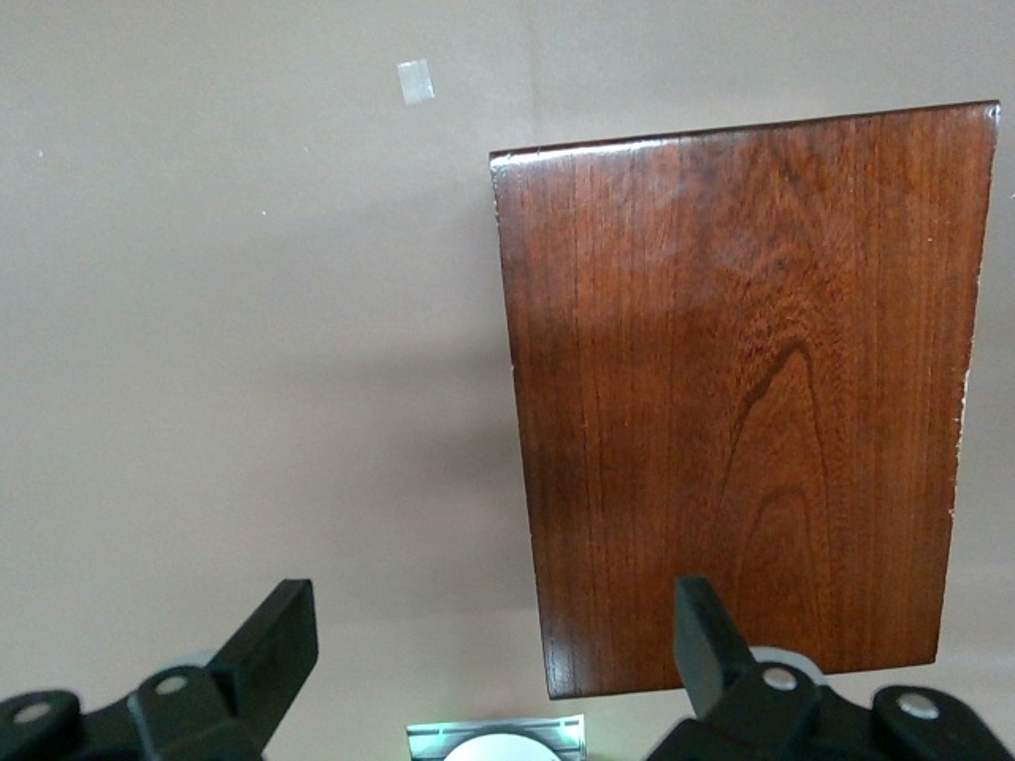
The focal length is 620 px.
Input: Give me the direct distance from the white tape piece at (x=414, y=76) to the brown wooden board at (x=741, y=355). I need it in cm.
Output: That's roughly 34.1 centimetres.
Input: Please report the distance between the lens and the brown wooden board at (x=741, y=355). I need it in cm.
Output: It's 33.8 centimetres away.
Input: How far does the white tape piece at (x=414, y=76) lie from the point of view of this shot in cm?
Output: Somewhere near 48.6 centimetres.
